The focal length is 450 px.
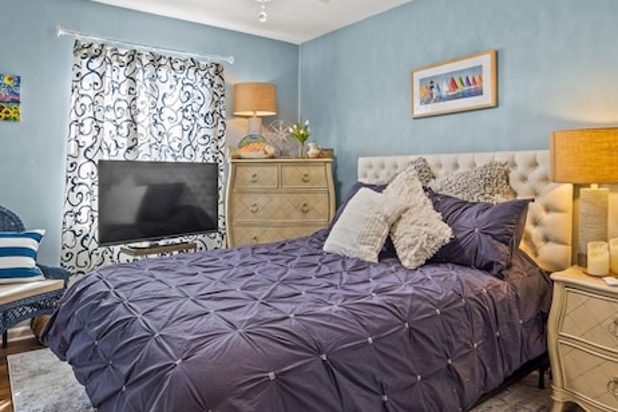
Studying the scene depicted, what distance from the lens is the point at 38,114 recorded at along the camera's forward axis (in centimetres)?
355

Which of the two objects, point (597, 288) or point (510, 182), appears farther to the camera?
point (510, 182)

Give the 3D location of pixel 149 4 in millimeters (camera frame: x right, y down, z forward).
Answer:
(-1373, -1730, 3802)

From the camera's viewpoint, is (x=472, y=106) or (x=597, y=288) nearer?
(x=597, y=288)

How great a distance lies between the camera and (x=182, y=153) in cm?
420

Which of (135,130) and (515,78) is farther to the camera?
(135,130)

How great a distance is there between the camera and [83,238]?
374 cm

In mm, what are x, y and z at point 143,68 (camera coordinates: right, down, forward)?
(-1465, -1217, 3946)

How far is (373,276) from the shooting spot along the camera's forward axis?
2303 millimetres

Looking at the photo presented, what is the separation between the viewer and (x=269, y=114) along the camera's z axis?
183 inches

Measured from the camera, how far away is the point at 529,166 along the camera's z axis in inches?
114

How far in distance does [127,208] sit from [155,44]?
5.01 feet

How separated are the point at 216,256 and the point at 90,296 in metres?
0.78

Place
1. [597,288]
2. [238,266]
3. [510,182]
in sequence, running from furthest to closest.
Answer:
[510,182], [238,266], [597,288]

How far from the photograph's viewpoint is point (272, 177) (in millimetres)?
4170

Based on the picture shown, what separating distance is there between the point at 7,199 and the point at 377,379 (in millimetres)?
3197

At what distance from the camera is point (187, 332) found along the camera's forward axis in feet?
5.06

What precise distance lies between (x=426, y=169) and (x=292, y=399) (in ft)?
7.79

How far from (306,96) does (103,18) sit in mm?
2113

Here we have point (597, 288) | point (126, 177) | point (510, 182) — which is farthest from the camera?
point (126, 177)

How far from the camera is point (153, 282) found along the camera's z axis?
7.05ft

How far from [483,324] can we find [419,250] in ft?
1.70

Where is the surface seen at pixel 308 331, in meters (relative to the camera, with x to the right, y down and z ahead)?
(0.00, 0.44, 1.60)
